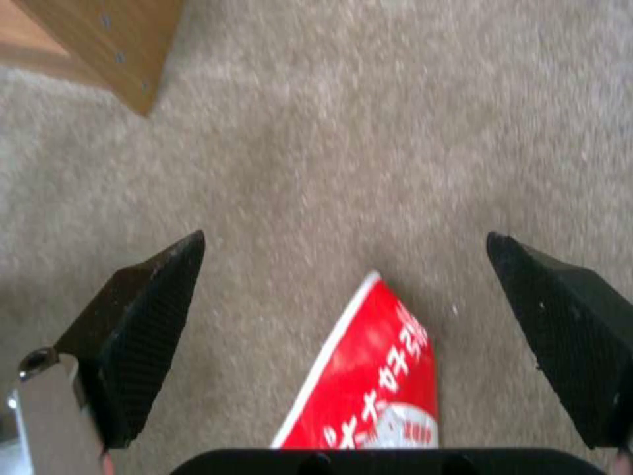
- I need to know if the spot at pixel (217,31) is closer than 30 inches to the camera. Return JSON.
- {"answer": true}
- how far is the spot at pixel (62,296) from the spot at pixel (421,308) in real life
Report lengths in inches. Return JSON.
- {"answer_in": 13.0}
- Which is farther away in this picture, the spot at pixel (349,280) or the spot at pixel (551,300)? Return JSON.
- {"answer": "spot at pixel (349,280)"}
